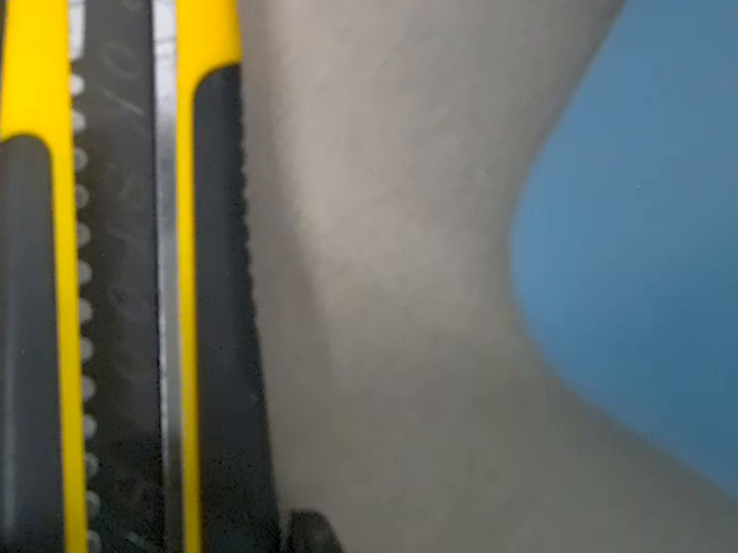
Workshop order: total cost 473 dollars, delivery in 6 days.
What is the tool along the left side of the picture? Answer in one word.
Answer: Knife
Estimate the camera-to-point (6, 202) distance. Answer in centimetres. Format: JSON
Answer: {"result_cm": 7.9}
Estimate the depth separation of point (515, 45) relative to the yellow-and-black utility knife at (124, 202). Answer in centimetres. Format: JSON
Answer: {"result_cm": 2.3}
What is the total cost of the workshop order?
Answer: 473 dollars
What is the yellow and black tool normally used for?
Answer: It is normally used for cutting things such as cardboard, paper or tape.
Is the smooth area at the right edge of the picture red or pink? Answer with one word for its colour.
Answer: Blue
